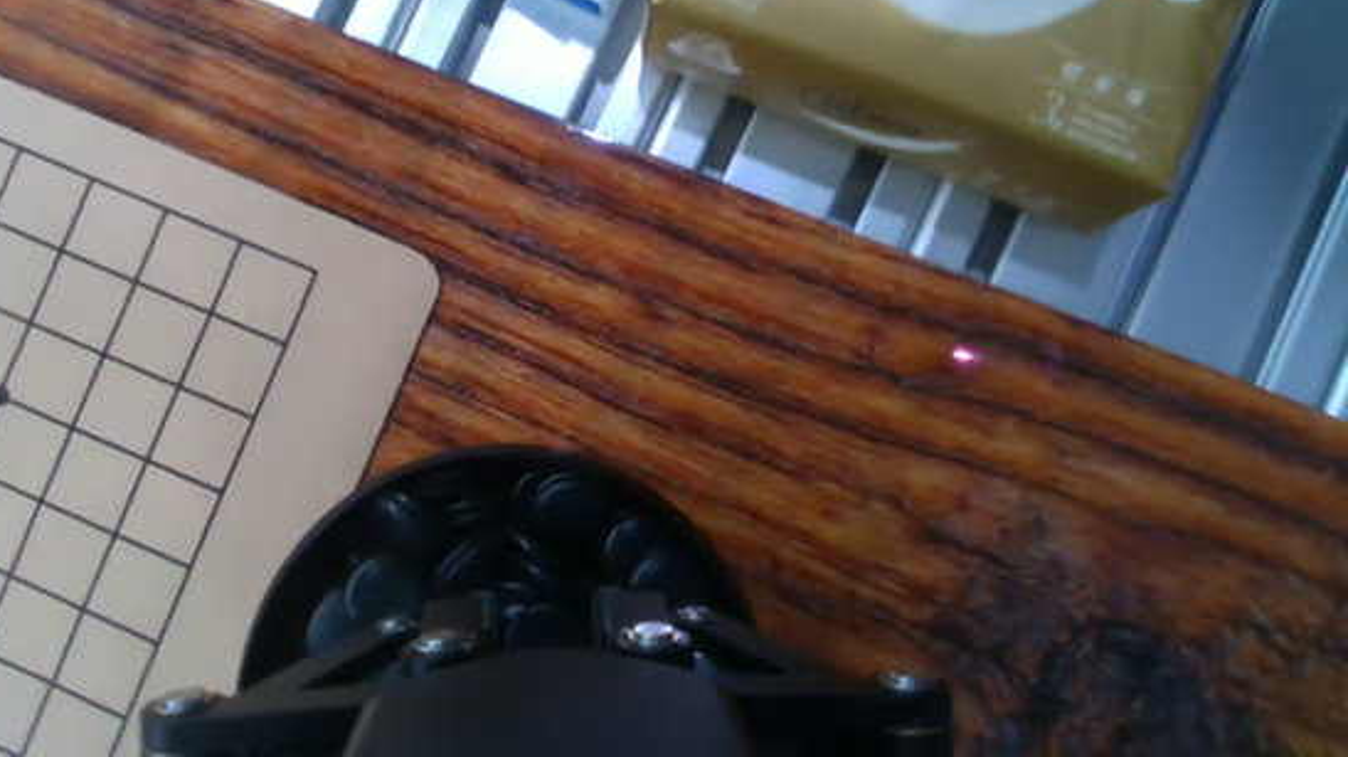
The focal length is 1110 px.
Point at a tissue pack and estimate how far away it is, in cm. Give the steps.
Location: (1006, 67)
Edge pixels: (646, 49), (1226, 49)
Size in pixels = 1226 - 646 = 580 px
Real size: about 13.6 cm
Distance from the camera = focal length * real size / size in pixels = 1110 * 13.6 / 580 = 26.0 cm
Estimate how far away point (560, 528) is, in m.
0.271
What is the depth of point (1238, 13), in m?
0.258
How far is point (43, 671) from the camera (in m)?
0.315
